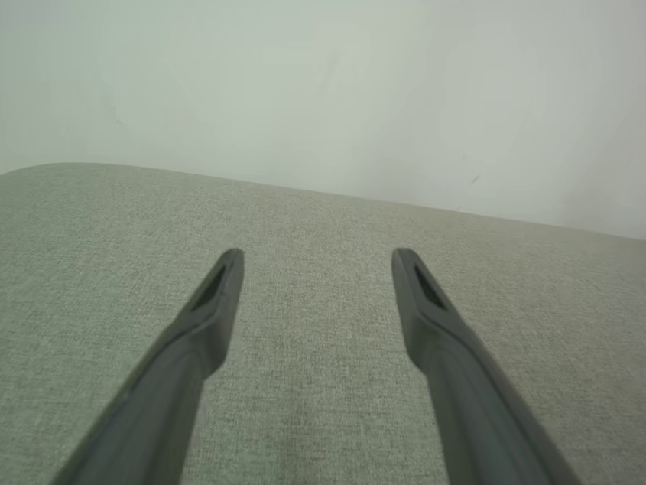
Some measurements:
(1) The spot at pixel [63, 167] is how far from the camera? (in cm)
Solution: 38.9
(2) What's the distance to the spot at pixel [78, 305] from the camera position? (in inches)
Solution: 8.3
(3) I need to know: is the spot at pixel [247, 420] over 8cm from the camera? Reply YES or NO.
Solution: YES
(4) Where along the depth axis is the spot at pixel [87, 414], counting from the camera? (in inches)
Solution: 6.4
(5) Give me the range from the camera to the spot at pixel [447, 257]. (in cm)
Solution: 32.2
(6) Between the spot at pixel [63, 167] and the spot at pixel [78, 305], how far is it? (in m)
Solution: 0.255
